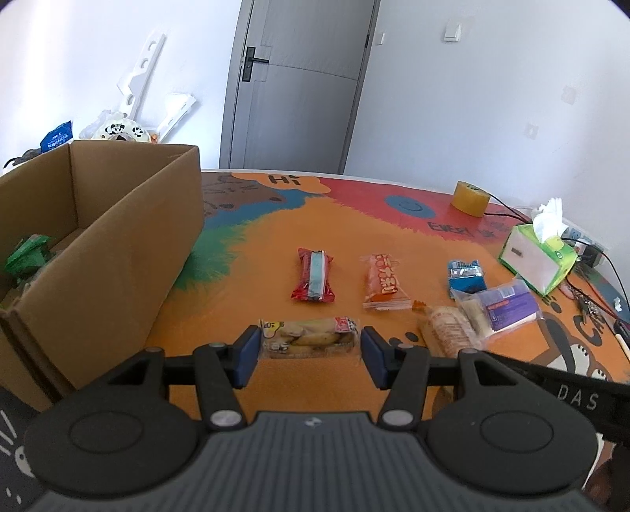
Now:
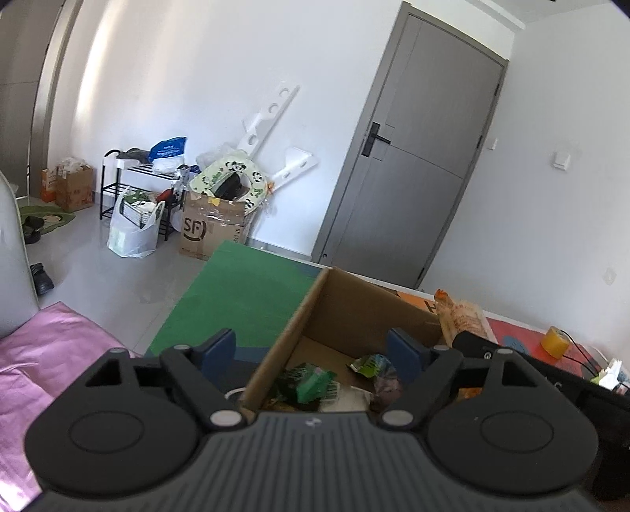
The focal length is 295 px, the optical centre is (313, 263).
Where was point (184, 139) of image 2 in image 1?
[69, 123]
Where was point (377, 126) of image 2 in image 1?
[252, 49]
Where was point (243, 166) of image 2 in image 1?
[122, 126]
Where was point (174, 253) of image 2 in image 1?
hidden
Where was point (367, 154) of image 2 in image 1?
[248, 79]
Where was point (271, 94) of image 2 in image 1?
[141, 51]
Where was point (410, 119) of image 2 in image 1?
[286, 34]
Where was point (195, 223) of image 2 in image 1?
hidden
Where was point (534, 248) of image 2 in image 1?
[440, 124]
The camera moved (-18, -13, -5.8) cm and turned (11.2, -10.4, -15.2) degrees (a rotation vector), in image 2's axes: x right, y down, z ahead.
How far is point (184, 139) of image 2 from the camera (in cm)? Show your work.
Same point in image 1: (69, 123)
Lens distortion: too large to triangulate
Depth ≈ 166.5 cm
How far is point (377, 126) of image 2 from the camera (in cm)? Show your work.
Same point in image 1: (252, 49)
Lens distortion: too large to triangulate
Depth ≈ 166.2 cm
